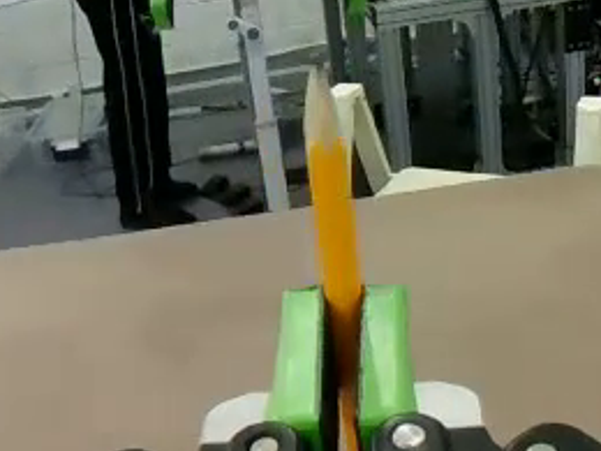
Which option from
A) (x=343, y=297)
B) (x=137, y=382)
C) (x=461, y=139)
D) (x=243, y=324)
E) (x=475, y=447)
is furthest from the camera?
(x=461, y=139)

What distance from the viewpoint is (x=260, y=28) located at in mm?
2269

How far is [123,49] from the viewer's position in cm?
254.9

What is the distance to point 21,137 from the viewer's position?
389.8cm

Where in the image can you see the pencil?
[331,218]

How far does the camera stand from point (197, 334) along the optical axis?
0.60 m

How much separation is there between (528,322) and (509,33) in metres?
2.36

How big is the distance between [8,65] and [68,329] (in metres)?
3.44

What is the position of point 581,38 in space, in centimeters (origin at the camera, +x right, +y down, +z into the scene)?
(90.4, -58.9, 254.3)

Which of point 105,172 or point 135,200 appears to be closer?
point 135,200

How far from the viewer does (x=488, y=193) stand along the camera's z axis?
0.75 m

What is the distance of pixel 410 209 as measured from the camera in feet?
2.44

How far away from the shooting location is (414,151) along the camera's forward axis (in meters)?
2.58

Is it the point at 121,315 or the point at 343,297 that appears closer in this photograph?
the point at 343,297

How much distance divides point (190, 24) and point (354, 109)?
3.01 meters

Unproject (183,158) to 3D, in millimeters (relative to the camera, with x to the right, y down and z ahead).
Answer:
(-501, -281, 3567)

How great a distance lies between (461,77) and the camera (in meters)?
2.98

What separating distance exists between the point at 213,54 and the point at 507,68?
74.55 inches
